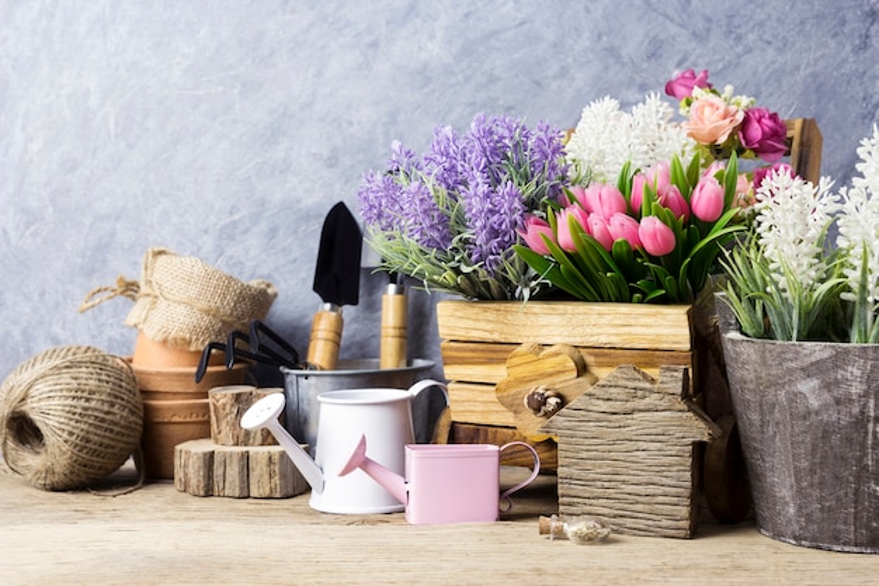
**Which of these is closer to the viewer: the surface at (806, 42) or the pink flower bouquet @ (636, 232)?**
the pink flower bouquet @ (636, 232)

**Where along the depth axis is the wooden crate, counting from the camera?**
1.037 m

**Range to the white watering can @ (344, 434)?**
1.038 m

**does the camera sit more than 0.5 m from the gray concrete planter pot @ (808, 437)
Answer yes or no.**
yes

